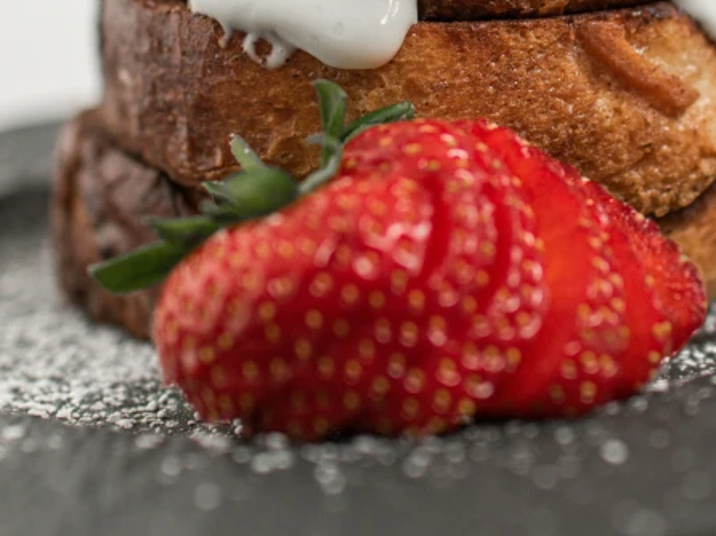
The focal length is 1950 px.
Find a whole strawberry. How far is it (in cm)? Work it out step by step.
Position in the image: (408, 284)
Edge pixels: (105, 284), (697, 280)
Span in the image = √((697 - 105)² + (284 - 280)²) = 592 px
Physical span ≈ 6.1 cm
Distance from the camera = focal length · physical span / span in the image = 1950 · 6.1 / 592 = 20.1 cm
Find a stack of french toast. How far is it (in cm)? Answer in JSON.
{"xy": [469, 50], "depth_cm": 23.9}
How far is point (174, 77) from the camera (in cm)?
24.9
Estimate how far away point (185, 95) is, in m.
0.246
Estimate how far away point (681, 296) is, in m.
0.219
